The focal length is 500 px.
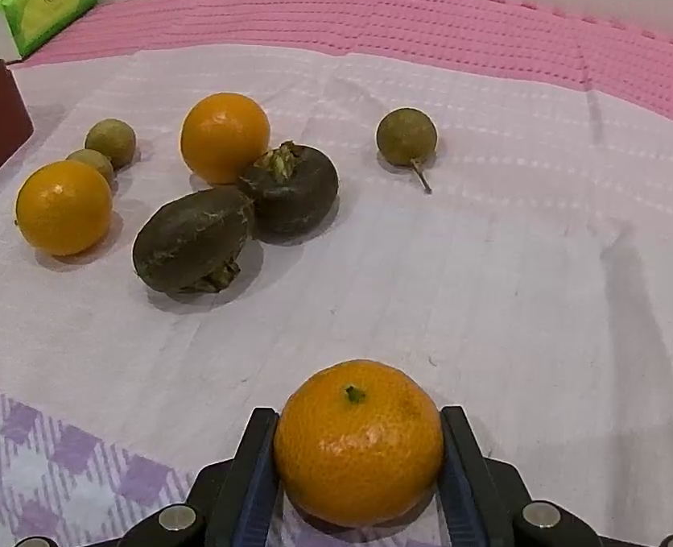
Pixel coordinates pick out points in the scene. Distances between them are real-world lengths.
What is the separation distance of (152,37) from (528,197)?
0.986 feet

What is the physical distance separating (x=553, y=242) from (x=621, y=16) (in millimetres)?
292

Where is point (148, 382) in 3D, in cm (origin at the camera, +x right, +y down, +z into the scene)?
(-5.6, 3.2, 13.8)

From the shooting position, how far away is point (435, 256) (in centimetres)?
16.5

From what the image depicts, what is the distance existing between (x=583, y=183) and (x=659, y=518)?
0.138m

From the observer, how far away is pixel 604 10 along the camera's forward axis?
12.56 inches

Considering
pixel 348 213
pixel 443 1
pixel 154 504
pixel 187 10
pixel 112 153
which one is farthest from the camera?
pixel 187 10

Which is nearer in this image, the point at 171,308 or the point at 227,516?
the point at 227,516

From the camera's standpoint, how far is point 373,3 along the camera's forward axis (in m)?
0.336

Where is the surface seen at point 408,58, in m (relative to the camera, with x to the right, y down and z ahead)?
(0.041, -0.126, 0.270)

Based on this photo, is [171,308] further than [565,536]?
Yes

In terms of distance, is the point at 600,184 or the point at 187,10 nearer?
the point at 600,184

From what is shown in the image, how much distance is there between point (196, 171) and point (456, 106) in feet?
0.422

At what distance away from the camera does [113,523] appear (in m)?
0.109

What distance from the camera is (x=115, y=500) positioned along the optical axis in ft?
0.372

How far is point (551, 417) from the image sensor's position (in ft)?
0.404

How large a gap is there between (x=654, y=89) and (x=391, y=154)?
20.2 cm

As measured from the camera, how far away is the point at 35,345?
0.149m

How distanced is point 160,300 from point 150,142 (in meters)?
0.103

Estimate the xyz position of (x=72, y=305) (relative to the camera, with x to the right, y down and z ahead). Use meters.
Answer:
(-0.095, 0.011, 0.159)

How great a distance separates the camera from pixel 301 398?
109mm

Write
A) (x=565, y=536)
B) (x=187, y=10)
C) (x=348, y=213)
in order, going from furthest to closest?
(x=187, y=10)
(x=348, y=213)
(x=565, y=536)

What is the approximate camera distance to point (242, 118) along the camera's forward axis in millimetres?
179
